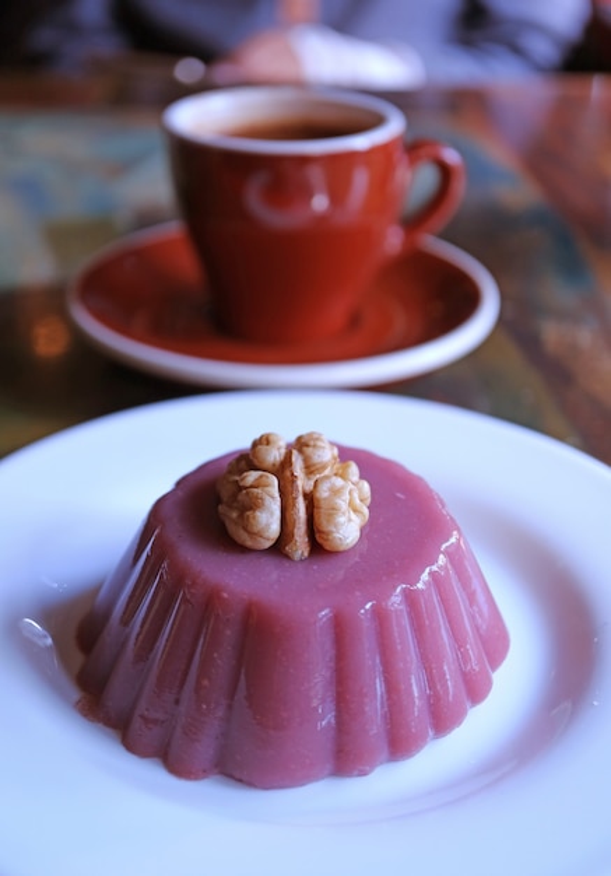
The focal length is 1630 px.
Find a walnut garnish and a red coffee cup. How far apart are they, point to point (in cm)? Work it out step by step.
Walnut garnish: at (294, 496), depth: about 34.1 cm
Red coffee cup: at (299, 200), depth: about 44.4 cm
Difference in the image plane: about 7.7 cm
Depth difference = 44.4 - 34.1 = 10.3 cm
Total distance = sqrt(difference in the image plane^2 + depth difference^2) = sqrt(7.7^2 + 10.3^2) = 12.9 cm
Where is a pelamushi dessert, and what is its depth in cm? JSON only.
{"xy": [292, 617], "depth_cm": 33.2}
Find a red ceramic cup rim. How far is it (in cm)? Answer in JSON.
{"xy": [277, 108], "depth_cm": 49.0}
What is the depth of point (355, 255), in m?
0.46
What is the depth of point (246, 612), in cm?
33.4
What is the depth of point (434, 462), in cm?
39.7
